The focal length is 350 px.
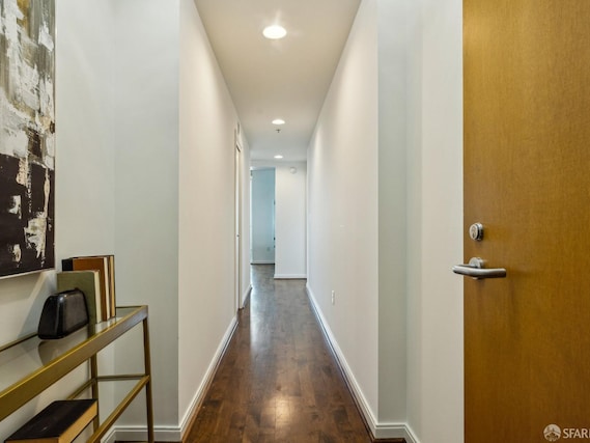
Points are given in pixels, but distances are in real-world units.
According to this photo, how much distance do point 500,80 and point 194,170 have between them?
65.2 inches

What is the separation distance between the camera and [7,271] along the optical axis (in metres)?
1.00

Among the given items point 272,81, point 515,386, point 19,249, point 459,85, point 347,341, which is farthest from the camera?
point 272,81

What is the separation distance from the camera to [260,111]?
4272 millimetres

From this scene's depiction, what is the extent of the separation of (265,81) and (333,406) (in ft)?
9.35

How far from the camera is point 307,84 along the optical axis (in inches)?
137

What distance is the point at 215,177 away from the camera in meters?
2.84

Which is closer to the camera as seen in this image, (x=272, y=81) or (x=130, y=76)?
(x=130, y=76)

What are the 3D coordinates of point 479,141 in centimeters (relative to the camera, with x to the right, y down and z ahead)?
(54, -23, 104)

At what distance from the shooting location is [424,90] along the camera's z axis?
1589mm

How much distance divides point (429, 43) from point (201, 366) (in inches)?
89.3

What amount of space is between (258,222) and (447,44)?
9361 mm

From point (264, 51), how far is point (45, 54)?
190 centimetres

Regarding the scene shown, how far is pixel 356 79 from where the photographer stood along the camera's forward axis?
2355 millimetres

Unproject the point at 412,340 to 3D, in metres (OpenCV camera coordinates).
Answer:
(0.57, 0.58, 1.72)

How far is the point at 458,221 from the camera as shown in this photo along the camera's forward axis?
1.28 m

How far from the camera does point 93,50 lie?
1.57 m

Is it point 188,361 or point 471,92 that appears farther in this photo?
point 188,361

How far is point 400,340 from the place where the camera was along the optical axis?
1.79m

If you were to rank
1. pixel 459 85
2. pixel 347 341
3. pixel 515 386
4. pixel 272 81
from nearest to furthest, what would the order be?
pixel 515 386, pixel 459 85, pixel 347 341, pixel 272 81

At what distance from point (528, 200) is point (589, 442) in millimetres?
488

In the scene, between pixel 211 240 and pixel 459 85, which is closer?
pixel 459 85

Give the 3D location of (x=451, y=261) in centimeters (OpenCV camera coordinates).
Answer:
(59, 15, 133)
